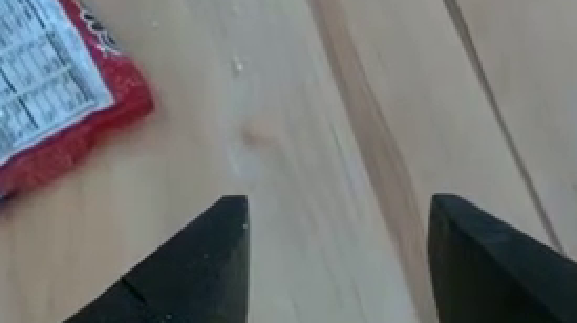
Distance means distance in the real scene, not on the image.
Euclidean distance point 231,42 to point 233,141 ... 36 millimeters
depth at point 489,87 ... 210 millimeters
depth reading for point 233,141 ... 230 millimeters
